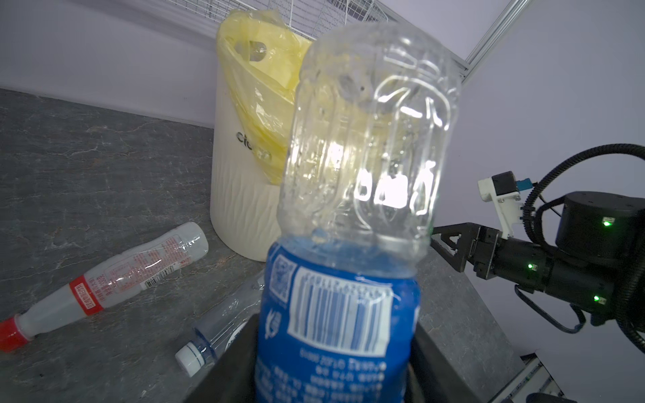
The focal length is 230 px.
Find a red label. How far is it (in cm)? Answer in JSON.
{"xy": [81, 290], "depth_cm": 25.9}
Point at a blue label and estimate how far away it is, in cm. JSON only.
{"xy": [339, 319], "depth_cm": 6.1}
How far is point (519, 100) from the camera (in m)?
0.646
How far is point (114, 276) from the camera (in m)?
0.274
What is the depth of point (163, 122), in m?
0.533
